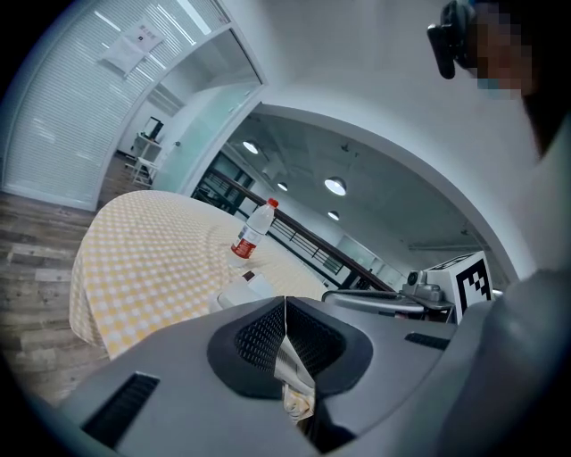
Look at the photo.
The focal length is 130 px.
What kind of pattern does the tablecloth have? Yellow and white checks
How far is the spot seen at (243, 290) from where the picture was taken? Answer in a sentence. It's 0.19 m away.
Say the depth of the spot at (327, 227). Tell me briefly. Looks like 5.66 m.
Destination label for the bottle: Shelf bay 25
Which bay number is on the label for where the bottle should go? Bay 25
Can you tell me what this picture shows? A tilted fisheye view over a gripper shows a cloth-covered round table with a red-capped bottle on it, in a bright indoor space with glass partitions and ceiling lights.
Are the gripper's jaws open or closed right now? The jaws look closed, or very nearly so.
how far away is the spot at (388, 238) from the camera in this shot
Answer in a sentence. It's about 4.76 m away.
